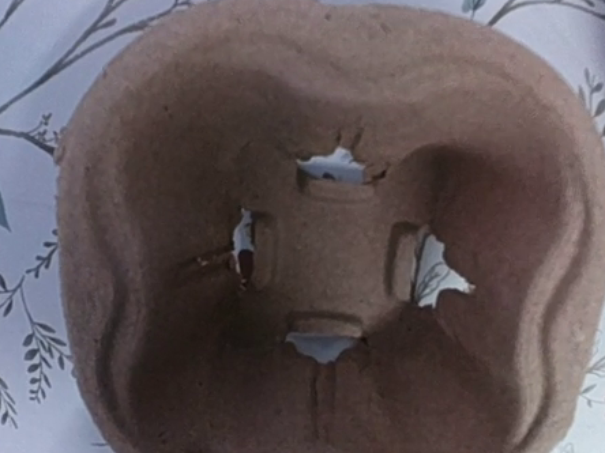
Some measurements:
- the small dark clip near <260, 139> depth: No small dark clip in view.
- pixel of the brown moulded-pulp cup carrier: <334, 211>
